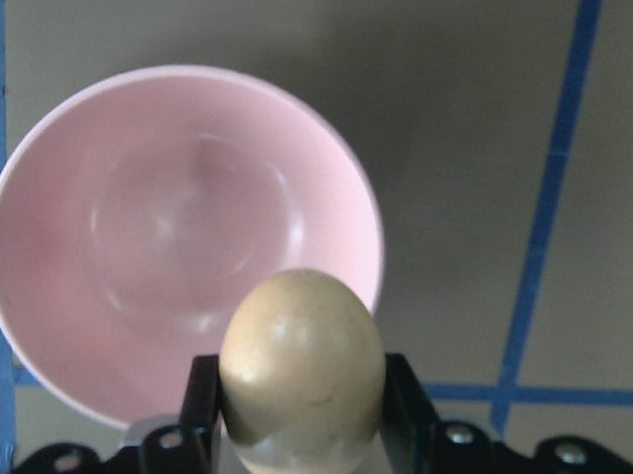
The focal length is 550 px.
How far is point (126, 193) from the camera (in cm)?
22.6
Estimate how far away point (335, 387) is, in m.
0.130
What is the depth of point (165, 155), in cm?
22.3
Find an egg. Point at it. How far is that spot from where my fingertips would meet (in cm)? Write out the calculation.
Where the fingertips would meet: pixel (297, 387), depth ≈ 16.0 cm
Egg: pixel (303, 351), depth ≈ 13.1 cm
Ahead = object depth − fingertip depth = 13.1 − 16.0 = -2.9 cm
Right of the fingertips ≈ -0.1 cm
Down from the fingertips ≈ -1.9 cm
Straight-line distance = √(ahead² + right² + down²) = √((-2.9)² + (-0.1)² + (-1.9)²) = 3.5 cm
